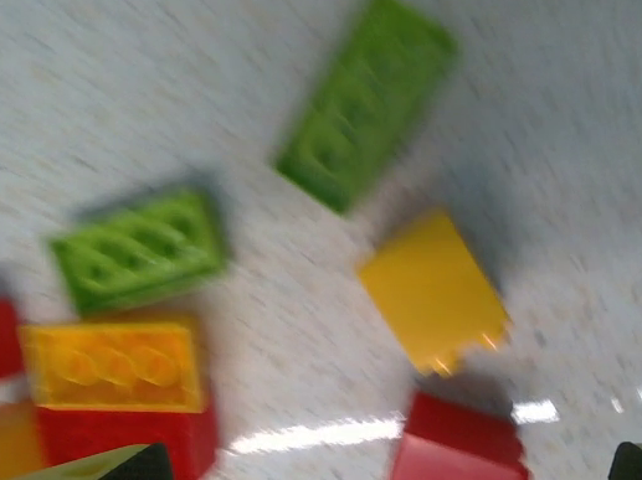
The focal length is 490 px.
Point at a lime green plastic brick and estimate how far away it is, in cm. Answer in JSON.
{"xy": [390, 66], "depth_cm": 14.7}
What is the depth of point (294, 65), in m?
0.162
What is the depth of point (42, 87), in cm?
17.9
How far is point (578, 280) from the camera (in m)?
0.162
